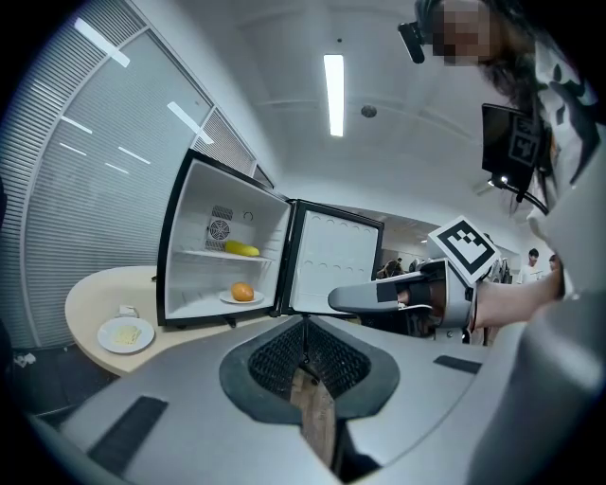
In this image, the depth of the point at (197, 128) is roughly nine hundred ninety-three millimetres.
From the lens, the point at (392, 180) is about two thousand six hundred fifty-eight millimetres away.
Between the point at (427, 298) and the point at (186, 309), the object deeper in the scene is the point at (186, 309).
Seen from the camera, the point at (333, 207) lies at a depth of five hundred seventy millimetres.
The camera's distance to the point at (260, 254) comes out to six hundred eighteen millimetres.
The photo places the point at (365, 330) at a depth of seventy-seven millimetres.
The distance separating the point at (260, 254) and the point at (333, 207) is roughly three hundred seventy-two millimetres.
